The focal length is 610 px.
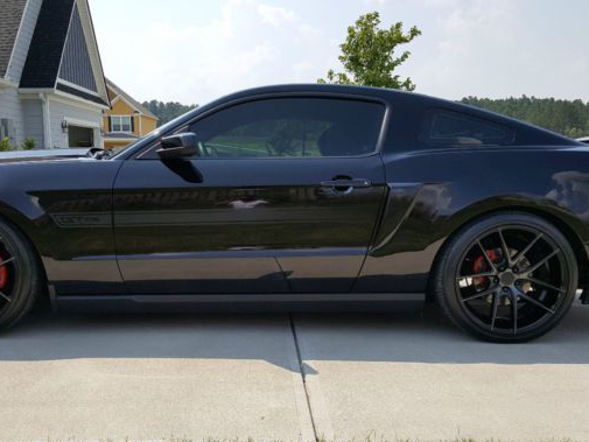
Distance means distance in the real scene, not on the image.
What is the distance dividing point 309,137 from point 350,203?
48cm

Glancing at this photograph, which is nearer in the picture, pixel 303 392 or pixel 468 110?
pixel 303 392

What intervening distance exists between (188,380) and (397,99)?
204 cm

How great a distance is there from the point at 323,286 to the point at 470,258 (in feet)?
2.93

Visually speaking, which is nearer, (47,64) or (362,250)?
(362,250)

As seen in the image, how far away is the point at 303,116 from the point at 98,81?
2194 cm

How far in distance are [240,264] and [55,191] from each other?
1.15 metres

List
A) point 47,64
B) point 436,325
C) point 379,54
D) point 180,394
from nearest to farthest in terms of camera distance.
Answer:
point 180,394
point 436,325
point 47,64
point 379,54

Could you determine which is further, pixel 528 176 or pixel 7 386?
pixel 528 176

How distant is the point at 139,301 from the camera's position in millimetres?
3536

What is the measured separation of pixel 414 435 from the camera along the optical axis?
250 cm

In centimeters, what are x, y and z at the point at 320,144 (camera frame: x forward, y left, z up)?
(366, -15, 46)

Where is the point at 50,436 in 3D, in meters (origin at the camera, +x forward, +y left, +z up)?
(2.38, 0.97, -0.86)

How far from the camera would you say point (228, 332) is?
3739 millimetres

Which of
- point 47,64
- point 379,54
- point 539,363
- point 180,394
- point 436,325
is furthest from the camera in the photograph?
point 379,54

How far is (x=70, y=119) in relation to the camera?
19671 millimetres

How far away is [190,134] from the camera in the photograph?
3.39 meters

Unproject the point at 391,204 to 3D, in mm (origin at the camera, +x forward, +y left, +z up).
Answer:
(3559, -551, 93)

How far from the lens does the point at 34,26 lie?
18.1 metres

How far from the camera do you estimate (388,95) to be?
3.75m

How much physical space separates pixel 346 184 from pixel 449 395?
50.0 inches

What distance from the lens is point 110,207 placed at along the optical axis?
347cm

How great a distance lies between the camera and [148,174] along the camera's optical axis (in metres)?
3.50
